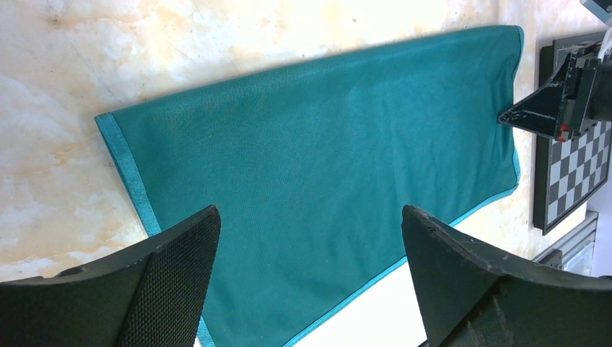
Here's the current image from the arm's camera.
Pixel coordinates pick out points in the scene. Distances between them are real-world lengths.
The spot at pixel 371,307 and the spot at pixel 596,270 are 76.9 centimetres apart.
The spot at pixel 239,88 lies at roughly 22.8 centimetres from the camera.
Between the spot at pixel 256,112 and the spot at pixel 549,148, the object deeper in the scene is the spot at pixel 549,148.
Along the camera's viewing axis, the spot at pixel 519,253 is 54.2 centimetres out.
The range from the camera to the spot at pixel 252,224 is 25.3 centimetres.
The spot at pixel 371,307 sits 34.9 centimetres from the camera.
